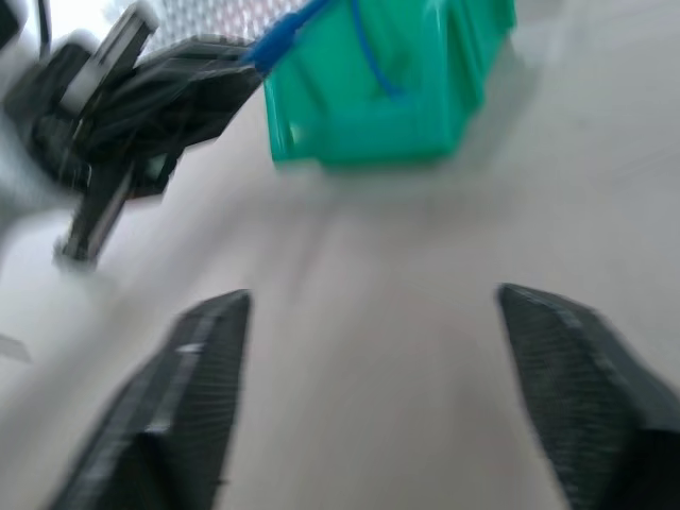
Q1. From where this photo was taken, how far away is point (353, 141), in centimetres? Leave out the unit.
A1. 23.2

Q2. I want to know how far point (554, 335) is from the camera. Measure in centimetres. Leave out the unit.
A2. 7.8

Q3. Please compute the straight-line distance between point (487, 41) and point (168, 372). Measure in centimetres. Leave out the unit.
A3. 24.3

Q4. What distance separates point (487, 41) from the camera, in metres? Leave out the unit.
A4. 0.232

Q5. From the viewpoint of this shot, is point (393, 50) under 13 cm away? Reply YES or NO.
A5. NO.

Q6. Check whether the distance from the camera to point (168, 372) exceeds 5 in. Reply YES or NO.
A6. NO.

